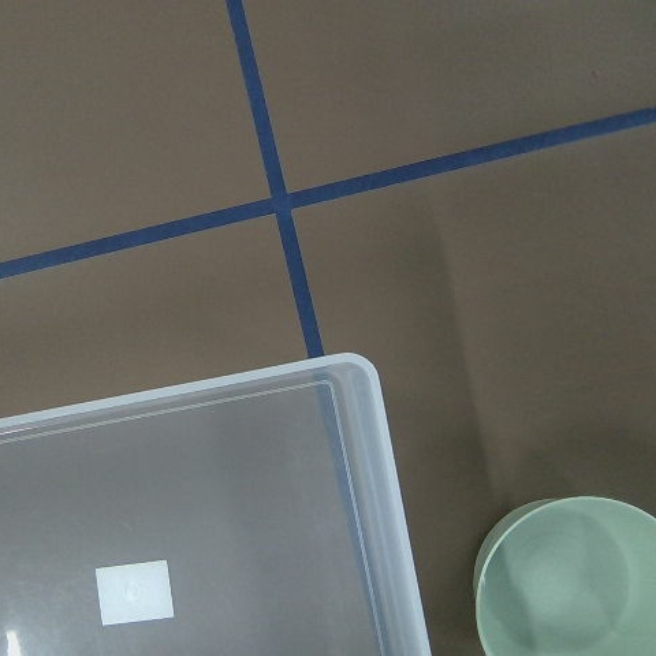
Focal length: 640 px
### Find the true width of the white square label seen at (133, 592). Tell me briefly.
I'd estimate 44 mm.

